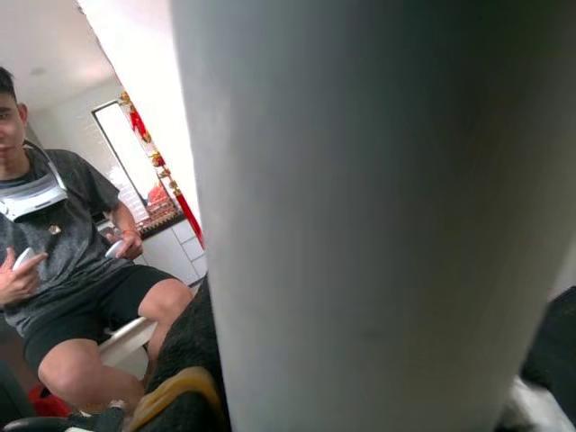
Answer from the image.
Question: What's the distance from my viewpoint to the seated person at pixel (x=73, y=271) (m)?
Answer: Approximately 1.043 m

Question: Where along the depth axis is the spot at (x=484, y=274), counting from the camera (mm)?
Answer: Approximately 44 mm

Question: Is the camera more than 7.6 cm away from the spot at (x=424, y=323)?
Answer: No

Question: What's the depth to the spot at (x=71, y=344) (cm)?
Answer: Approximately 89.2 cm

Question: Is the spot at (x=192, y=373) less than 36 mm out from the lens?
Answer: No

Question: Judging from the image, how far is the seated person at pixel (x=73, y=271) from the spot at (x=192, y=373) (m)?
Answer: Approximately 1.164 m

